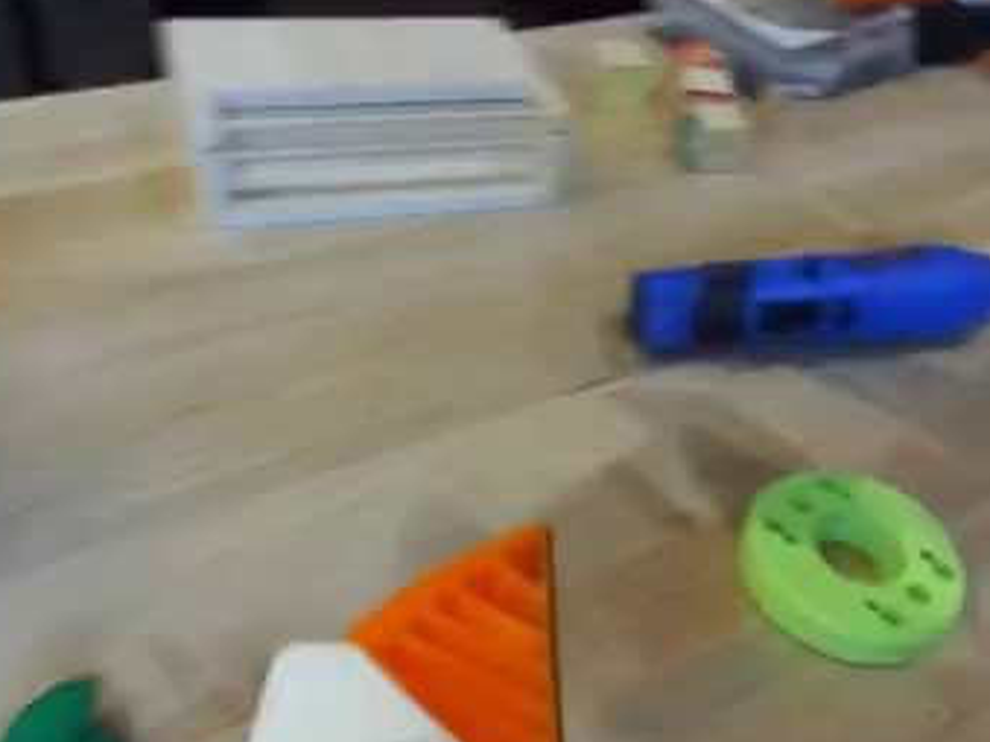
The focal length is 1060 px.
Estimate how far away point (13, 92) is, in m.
2.163
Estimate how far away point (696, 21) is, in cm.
71.5
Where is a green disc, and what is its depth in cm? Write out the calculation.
Position in the image: (851, 565)
Edges: (749, 516), (955, 619)
Apparent size = sqrt((955 - 749)**2 + (619 - 516)**2) = 230 px
Real size ~ 8.7 cm
Depth = focal length * real size / apparent size = 1060 * 8.7 / 230 = 40.1 cm
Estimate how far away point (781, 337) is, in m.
0.507
